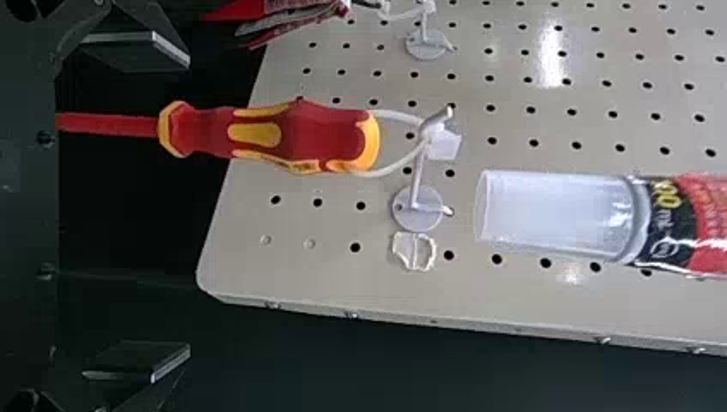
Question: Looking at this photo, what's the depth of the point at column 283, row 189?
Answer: around 256 millimetres

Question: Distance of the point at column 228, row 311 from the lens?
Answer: around 247 millimetres

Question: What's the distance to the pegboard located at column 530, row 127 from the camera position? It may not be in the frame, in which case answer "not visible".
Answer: around 267 millimetres

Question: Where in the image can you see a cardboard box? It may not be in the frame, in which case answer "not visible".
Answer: not visible

